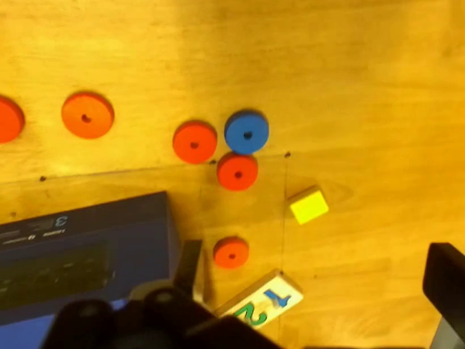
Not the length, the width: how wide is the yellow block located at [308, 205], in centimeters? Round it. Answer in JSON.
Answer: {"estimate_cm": 3}
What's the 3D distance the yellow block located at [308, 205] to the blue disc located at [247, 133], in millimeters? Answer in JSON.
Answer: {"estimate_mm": 99}
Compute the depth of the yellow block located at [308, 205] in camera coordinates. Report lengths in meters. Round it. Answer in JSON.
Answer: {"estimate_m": 0.40}
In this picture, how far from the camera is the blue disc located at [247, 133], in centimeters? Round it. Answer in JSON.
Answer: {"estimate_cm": 36}
